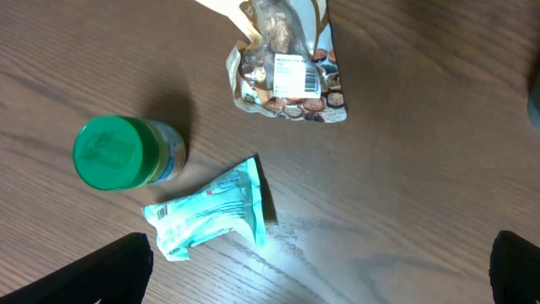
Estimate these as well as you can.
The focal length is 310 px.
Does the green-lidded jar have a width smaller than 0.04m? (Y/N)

N

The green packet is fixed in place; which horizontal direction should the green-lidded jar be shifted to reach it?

right

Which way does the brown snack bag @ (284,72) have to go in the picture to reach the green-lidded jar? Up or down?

down

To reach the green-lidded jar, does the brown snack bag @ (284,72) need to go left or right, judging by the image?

left

